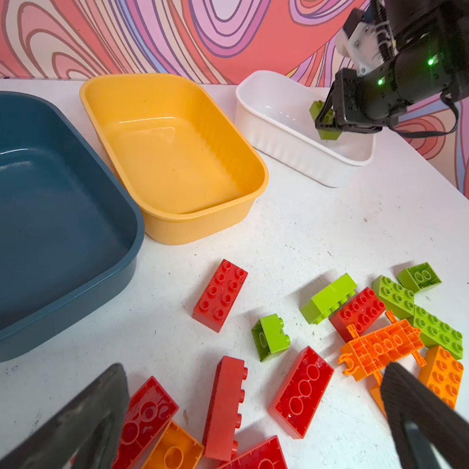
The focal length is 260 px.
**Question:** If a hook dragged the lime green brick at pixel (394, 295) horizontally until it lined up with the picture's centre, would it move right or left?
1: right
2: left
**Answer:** 2

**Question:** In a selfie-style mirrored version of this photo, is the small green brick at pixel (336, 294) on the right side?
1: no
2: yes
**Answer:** 1

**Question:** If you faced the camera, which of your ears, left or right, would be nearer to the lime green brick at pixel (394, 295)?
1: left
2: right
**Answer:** 1

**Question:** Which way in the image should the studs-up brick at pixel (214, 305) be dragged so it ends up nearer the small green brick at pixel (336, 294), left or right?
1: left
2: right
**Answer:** 2

